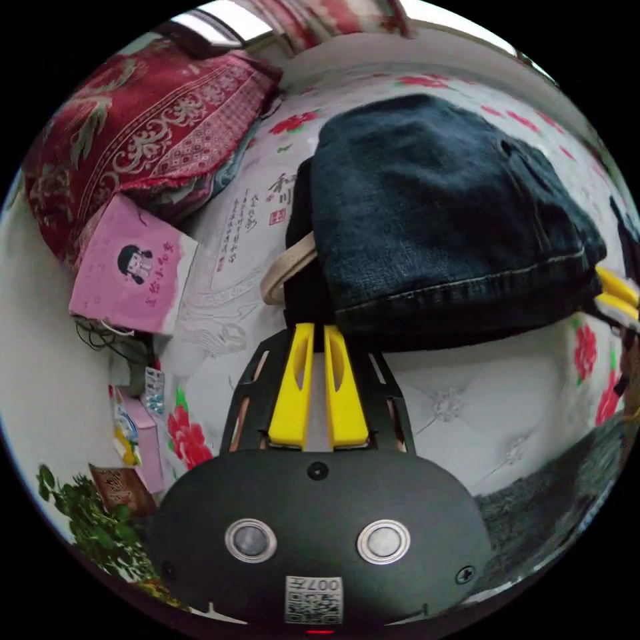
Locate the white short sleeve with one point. I'd need a view that shows the white short sleeve, and this one doesn't.
Where in the image do you see the beige strap, and how far from the camera (in m)? column 287, row 270, 0.14 metres
Now find how far point column 427, row 234 is from point column 167, row 355. Round it. ~0.40 metres
Checking: how far is point column 349, row 420 from point column 304, row 301? Round it. ~0.10 metres
Find the depth of the white flowered bed sheet near column 467, row 400. Round it. ~0.12 metres
